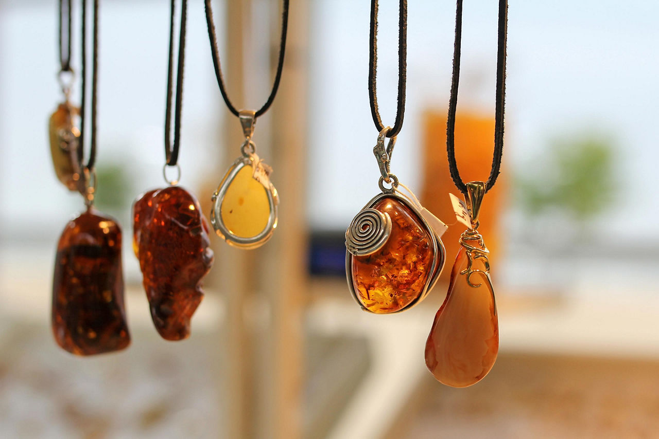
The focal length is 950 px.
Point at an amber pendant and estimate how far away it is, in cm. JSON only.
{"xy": [466, 314], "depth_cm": 27.4}
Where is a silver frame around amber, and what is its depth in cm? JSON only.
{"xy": [436, 255], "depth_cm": 27.5}
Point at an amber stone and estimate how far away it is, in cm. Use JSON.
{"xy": [171, 256], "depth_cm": 29.8}
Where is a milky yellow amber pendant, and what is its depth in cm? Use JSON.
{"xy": [246, 201], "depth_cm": 29.0}
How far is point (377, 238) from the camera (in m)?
0.268
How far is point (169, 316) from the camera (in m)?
0.299
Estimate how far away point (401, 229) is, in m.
0.272
